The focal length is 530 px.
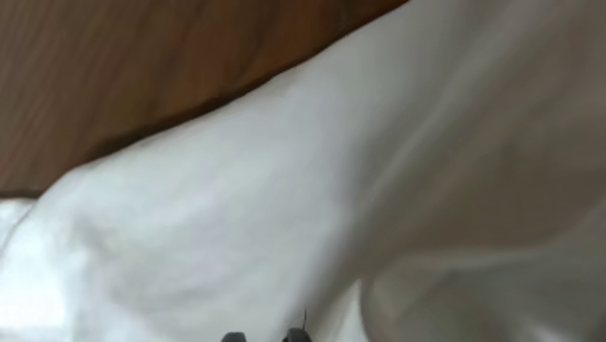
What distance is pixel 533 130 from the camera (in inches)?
4.22

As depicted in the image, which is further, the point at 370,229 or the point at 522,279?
the point at 370,229

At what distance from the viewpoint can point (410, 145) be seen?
121 millimetres

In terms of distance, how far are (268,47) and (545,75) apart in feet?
0.23

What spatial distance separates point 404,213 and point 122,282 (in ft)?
0.36

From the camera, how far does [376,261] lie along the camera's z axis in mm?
128

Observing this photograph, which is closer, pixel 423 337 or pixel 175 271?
pixel 423 337

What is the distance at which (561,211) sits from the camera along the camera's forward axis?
10.5 centimetres

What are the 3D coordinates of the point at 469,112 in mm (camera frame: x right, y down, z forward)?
(35, -12, 113)

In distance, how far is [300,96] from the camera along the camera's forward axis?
13.5cm

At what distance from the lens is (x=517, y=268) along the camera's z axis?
10.9cm

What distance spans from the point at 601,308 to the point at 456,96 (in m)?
0.05

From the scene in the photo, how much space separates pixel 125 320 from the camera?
18.5 cm

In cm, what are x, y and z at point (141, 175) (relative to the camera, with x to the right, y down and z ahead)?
(-5.4, 0.2, 17.1)

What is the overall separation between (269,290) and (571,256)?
0.253 ft

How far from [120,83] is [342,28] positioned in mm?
91

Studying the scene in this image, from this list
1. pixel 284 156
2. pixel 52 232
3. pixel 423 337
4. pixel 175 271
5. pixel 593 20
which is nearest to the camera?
pixel 593 20

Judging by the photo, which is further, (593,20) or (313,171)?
(313,171)

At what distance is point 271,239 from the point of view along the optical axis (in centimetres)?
14.7

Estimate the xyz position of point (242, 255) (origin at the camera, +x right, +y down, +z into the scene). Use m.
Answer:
(-0.018, 0.025, 0.153)

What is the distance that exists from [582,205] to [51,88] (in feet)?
0.64

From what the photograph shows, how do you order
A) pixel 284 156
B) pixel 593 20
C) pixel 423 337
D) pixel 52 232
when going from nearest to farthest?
1. pixel 593 20
2. pixel 423 337
3. pixel 284 156
4. pixel 52 232

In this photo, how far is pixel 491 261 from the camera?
11.2cm
